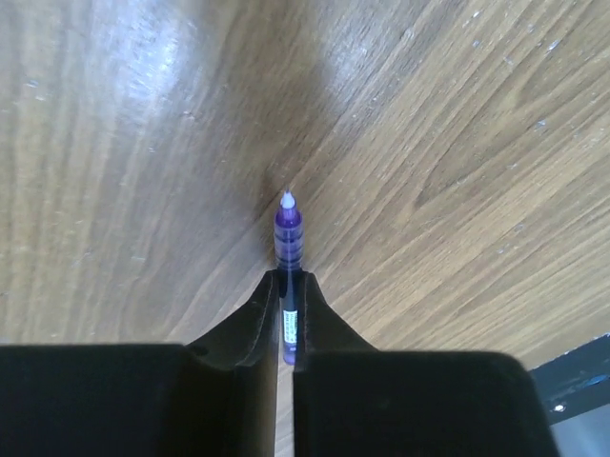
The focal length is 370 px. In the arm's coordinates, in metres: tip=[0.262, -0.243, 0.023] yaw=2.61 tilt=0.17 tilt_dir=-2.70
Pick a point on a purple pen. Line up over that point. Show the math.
Purple pen: at (289, 219)
Going straight down, the gripper lands at: (290, 266)
Gap right in the image: about 0.000 m
Gap up in the image: about 0.034 m
Image right, in the arm's axes = (cos(yaw), sin(yaw)) = (cos(2.61), sin(2.61)) = (-0.862, 0.507)
Image up, in the arm's axes = (-sin(yaw), cos(yaw)) = (-0.507, -0.862)
Move = gap right * image right + gap up * image up = 0.000 * (-0.862, 0.507) + 0.034 * (-0.507, -0.862) = (-0.017, -0.029) m
Goal = tip + move = (0.262, -0.243) + (-0.017, -0.029) = (0.245, -0.272) m
Distance to move = sqrt((-0.017)^2 + (-0.029)^2) = 0.034 m
Lined up before the move (within 0.02 m)? 0.034 >= 0.02, so no
